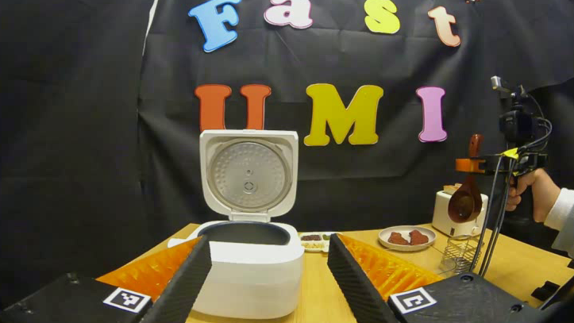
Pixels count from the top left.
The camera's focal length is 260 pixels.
Tell me the distance from the viewpoint to the surface at column 209, row 280. 33.2 cm
How far back from the lens is the surface at column 464, row 265? 46.3 cm
Looking at this photo, what's the depth of the surface at column 279, row 279? 34.2 cm
Need to know the nearer one: the surface at column 231, row 267 or the surface at column 308, row 76. the surface at column 231, row 267
Work out how far the surface at column 337, row 212 is from the camera's viewpoint. 103.6 cm
What distance separates the surface at column 174, row 178 from the camera? 99.8 cm
Length of the straight line joining the surface at column 231, row 267 and the surface at column 464, row 265? 54.8 cm
Taking depth into account, what's the distance between the surface at column 308, row 76 and the surface at column 279, row 279? 87.2 cm
